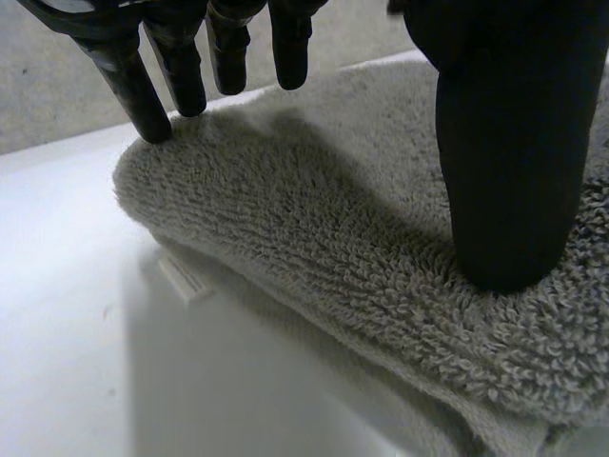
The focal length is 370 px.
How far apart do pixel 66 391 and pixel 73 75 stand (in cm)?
50.3

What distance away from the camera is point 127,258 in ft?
1.031

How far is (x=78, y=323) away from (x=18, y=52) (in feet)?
1.509

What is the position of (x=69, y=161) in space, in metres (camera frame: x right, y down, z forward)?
(-0.311, -0.093, 0.489)

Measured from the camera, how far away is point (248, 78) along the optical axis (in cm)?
66.2

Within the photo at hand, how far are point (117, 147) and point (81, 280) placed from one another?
0.276 metres

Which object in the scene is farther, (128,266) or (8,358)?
(128,266)

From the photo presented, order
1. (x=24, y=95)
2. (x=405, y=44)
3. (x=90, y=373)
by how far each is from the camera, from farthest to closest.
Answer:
(x=405, y=44) → (x=24, y=95) → (x=90, y=373)

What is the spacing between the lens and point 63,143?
21.89 inches

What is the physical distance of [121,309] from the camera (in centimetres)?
26.9

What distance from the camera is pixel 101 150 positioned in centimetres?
50.9

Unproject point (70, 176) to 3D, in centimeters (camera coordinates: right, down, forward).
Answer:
(-28.5, -6.7, 45.0)

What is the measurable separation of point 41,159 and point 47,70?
0.133m

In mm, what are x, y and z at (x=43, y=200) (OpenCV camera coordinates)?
(-290, -35, 410)

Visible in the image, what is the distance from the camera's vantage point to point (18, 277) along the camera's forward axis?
0.314m

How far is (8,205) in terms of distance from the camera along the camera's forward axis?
1.346 ft

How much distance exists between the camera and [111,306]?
273mm

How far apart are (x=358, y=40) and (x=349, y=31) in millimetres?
26

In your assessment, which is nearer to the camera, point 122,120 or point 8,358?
point 8,358

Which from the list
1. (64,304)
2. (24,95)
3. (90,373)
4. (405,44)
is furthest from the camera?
(405,44)

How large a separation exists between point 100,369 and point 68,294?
3.60 inches

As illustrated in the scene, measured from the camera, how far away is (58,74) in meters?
0.538
